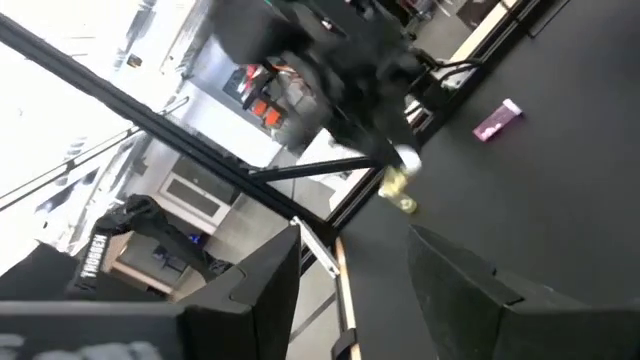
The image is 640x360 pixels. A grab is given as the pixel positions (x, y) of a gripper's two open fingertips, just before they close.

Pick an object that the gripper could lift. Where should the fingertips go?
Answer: [[474, 139], [524, 105]]

